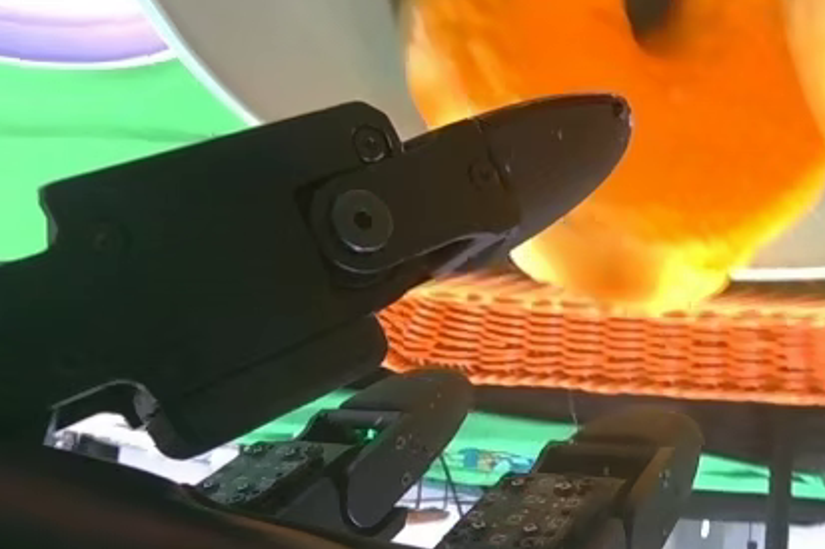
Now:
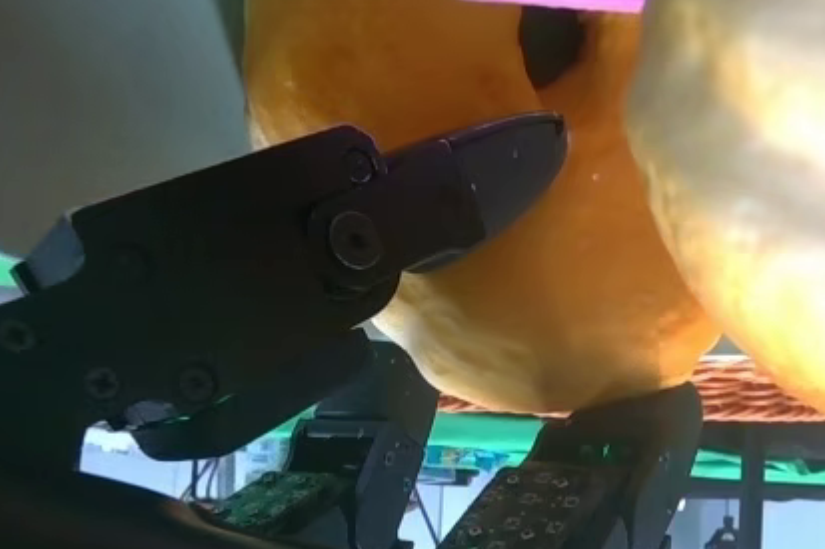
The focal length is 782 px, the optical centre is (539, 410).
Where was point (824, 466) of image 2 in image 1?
out of view
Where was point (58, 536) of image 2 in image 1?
on the gripper
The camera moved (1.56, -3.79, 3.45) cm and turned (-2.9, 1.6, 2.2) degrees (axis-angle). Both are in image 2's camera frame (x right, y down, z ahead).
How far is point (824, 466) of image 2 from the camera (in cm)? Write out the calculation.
Match in image 1: out of view, so can't triangulate
Estimated depth: about 81.4 cm
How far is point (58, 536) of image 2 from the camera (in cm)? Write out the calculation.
Match in image 1: it moves with the camera, so can't triangulate
Estimated depth: about 5.0 cm
